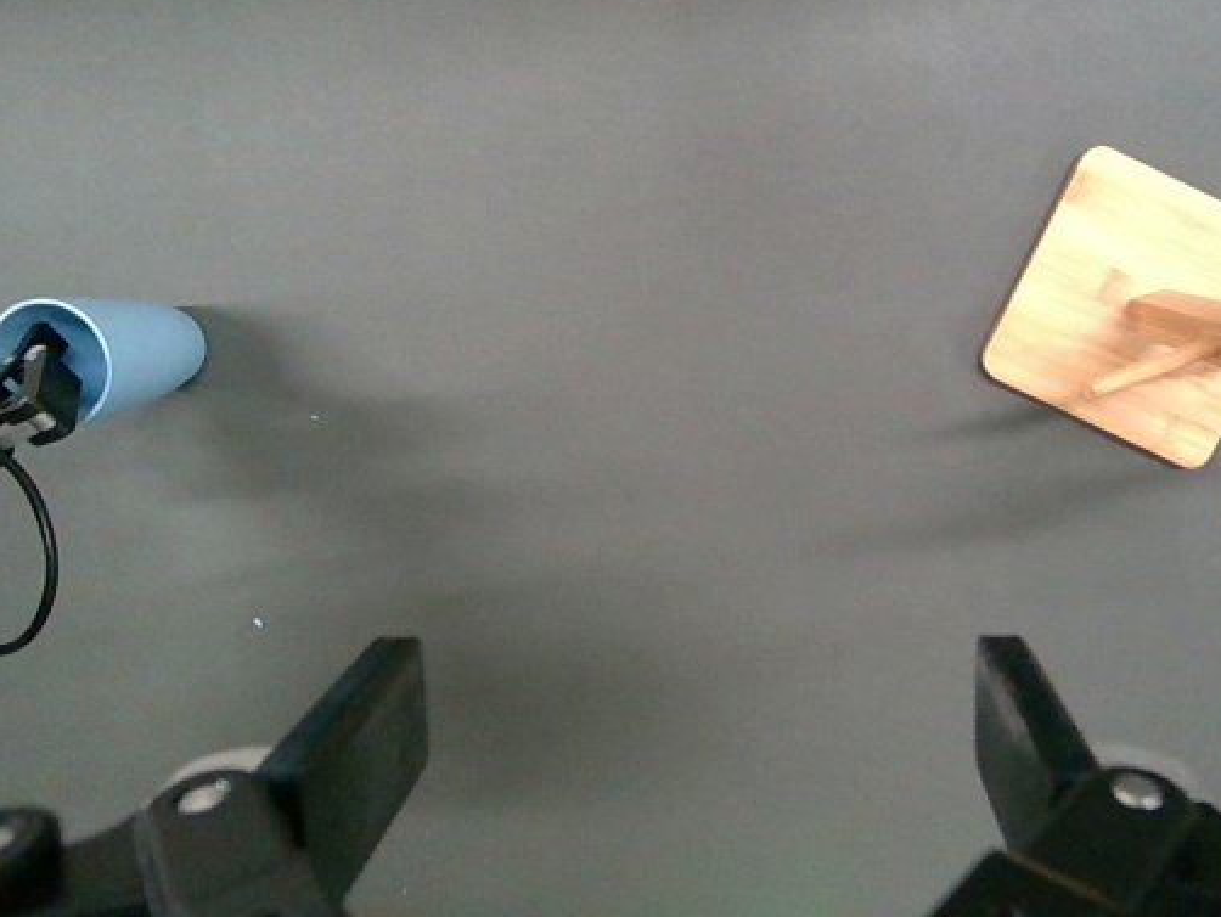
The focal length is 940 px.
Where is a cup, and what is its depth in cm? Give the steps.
Location: (134, 351)
Edge pixels: (94, 300), (94, 417)
Size in the image = 417 − 300 = 117 px
Real size ≈ 7.0 cm
Depth = focal length × real size / size in the image = 940 × 7.0 / 117 = 56.2 cm
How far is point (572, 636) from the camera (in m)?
0.652
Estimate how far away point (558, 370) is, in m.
0.634
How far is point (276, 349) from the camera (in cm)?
64.5
